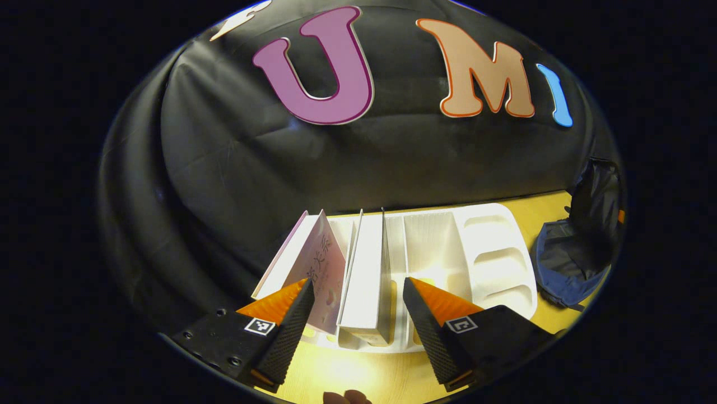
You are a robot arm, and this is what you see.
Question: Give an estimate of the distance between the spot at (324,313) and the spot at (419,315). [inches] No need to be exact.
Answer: 5 inches

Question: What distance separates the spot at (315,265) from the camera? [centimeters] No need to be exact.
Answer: 19 centimeters

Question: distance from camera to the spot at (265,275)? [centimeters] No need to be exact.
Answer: 15 centimeters

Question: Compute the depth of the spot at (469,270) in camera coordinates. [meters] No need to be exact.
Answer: 0.18 meters

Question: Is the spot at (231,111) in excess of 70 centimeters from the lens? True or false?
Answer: False

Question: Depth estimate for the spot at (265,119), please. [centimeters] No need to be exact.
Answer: 34 centimeters

